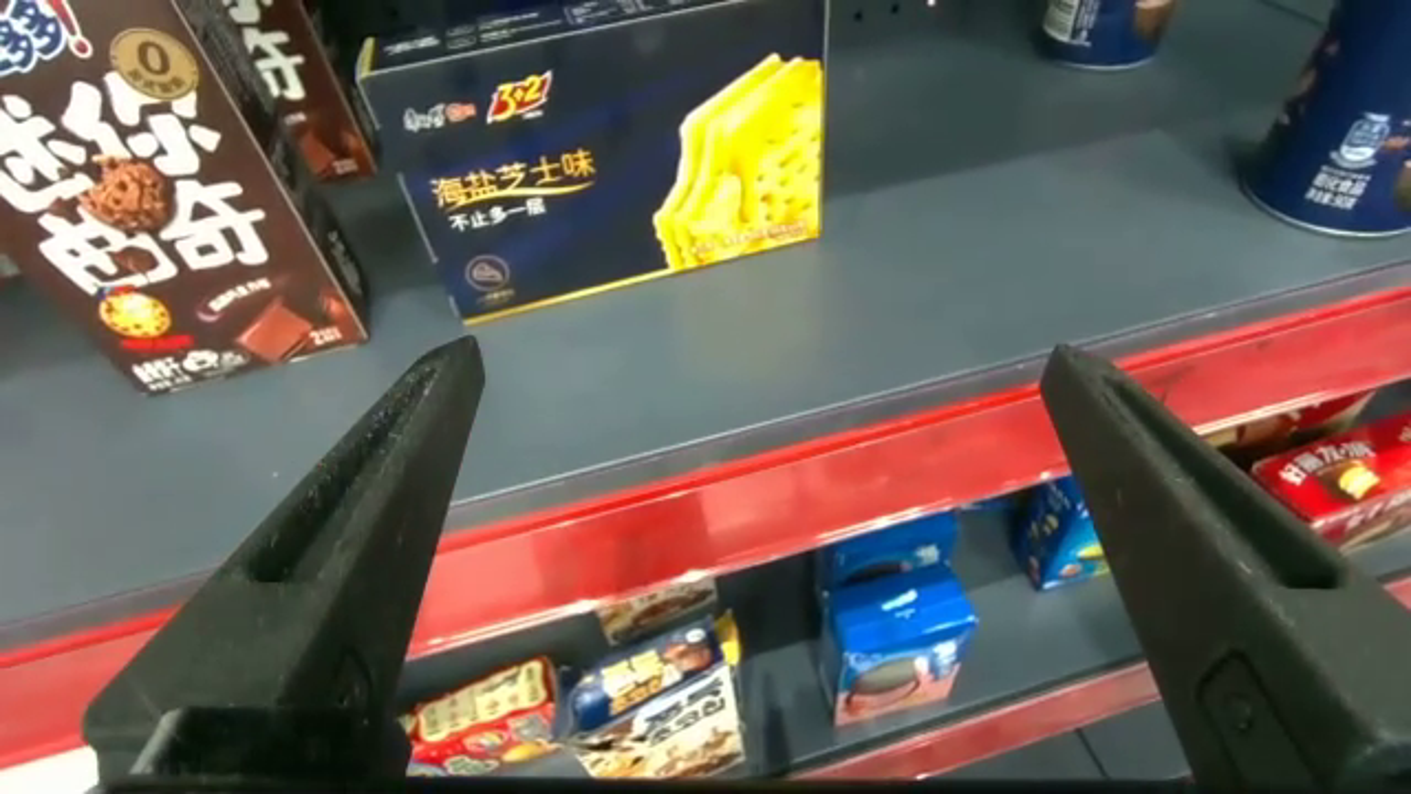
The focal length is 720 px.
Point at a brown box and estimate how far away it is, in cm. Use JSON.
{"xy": [153, 199], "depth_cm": 23.2}
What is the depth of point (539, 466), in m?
0.243
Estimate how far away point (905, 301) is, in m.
0.287
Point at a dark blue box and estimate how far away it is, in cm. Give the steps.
Location: (618, 164)
Opposite edges: (403, 184), (826, 95)
Apparent span = √((826 - 403)² + (184 - 95)²) = 432 px
Actual span ≈ 15.7 cm
Depth = focal length · actual span / apparent span = 720 · 15.7 / 432 = 26.2 cm
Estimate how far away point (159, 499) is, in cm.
24.8
